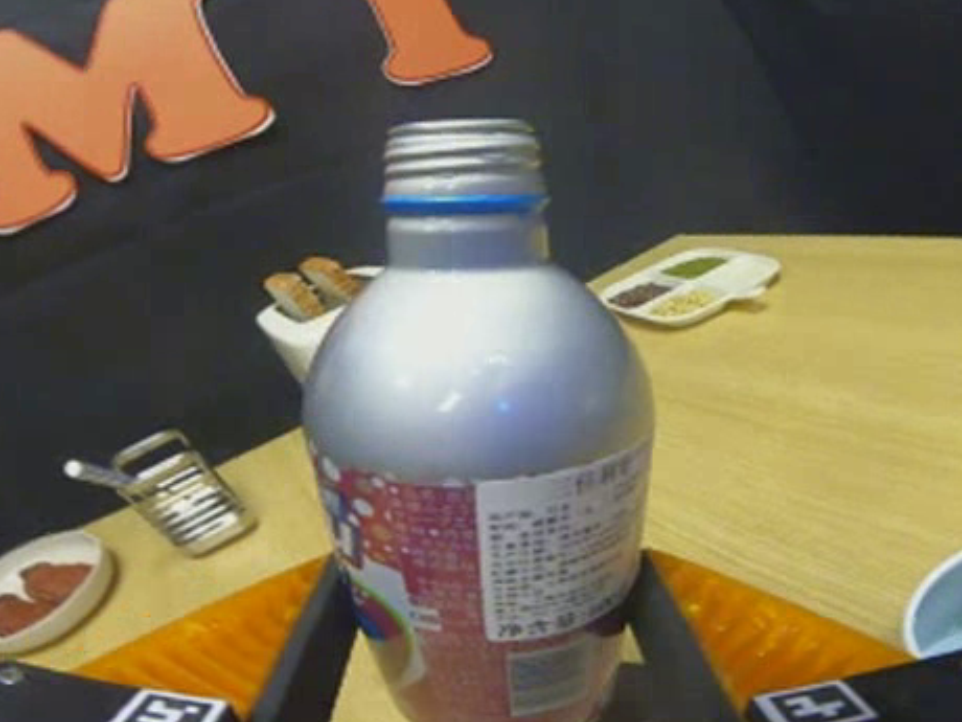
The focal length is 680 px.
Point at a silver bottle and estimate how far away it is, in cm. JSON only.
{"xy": [475, 386], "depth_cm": 9.8}
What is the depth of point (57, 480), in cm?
58.5
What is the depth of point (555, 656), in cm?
11.4
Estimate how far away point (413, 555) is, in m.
0.105
